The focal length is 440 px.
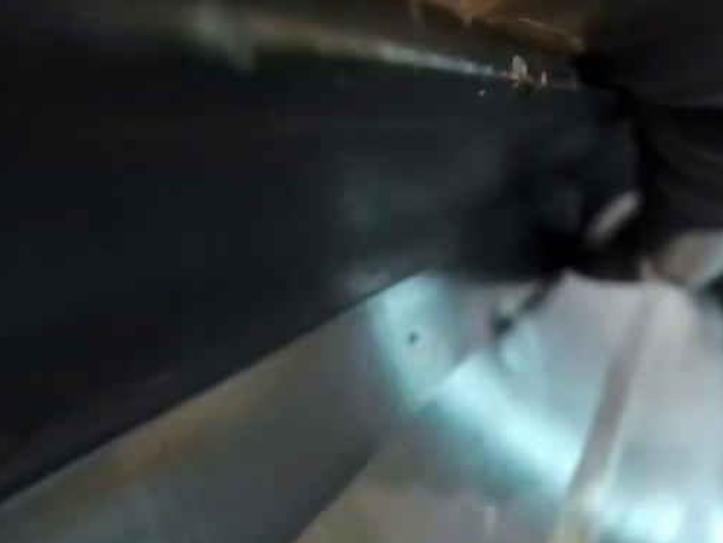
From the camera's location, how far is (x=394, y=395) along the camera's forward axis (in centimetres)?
6.5

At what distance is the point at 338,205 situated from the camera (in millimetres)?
55

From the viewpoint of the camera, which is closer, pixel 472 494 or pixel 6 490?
pixel 6 490

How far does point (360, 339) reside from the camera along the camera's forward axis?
0.200 feet

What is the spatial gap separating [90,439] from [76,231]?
18mm

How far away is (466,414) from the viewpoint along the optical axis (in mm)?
73

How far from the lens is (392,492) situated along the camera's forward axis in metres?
0.06

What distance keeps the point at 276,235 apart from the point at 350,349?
0.02m

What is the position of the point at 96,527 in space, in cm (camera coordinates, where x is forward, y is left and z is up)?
(3.8, 2.3, -2.3)

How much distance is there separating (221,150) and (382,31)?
24 mm

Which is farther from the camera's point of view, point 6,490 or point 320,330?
point 320,330

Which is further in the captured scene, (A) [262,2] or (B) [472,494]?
(B) [472,494]

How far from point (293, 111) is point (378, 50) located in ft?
0.04

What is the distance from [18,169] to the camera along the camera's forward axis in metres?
0.03

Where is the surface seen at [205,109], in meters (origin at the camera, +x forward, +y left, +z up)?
(0.041, 0.014, 0.014)

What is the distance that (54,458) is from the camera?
0.121 feet

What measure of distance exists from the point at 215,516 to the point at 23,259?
0.03 m

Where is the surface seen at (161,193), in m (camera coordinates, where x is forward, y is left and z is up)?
(0.040, 0.017, 0.007)

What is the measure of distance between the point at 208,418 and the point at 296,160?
2.9cm

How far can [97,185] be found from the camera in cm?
3.6

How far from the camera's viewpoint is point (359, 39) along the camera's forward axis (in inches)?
1.96
